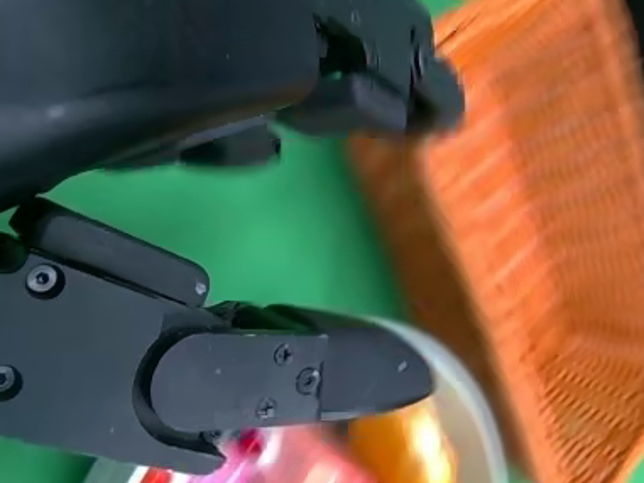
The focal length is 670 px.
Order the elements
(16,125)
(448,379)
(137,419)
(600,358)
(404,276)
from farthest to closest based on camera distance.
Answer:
(600,358), (404,276), (448,379), (137,419), (16,125)

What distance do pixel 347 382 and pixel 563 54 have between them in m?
0.33

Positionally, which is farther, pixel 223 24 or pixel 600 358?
pixel 600 358

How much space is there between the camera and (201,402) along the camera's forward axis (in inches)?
4.74

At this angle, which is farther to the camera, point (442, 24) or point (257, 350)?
point (442, 24)

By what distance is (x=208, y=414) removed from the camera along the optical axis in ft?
0.40

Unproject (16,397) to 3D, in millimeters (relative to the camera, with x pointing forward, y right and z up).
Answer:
(100, -47, -24)

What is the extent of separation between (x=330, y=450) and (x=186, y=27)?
23.1cm

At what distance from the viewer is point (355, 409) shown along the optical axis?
0.475 ft

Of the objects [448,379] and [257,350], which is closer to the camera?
[257,350]

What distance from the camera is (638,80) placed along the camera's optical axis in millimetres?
877

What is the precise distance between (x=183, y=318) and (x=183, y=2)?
0.194ft

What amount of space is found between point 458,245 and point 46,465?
0.666ft

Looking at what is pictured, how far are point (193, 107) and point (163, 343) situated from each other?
1.98 inches

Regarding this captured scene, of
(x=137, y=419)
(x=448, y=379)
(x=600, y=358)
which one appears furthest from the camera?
(x=600, y=358)

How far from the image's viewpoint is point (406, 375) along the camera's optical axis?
15.6 centimetres

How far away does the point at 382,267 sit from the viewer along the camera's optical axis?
1.282ft

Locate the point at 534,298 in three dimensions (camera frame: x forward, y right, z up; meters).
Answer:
(0.474, 0.154, -0.041)

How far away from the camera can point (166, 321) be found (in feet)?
0.39

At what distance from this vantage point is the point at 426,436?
260 mm

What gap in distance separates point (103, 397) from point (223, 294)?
0.22 metres

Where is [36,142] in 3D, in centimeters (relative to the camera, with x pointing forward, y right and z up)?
(7.0, -3.0, 1.0)

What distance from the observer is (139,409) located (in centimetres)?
11.5
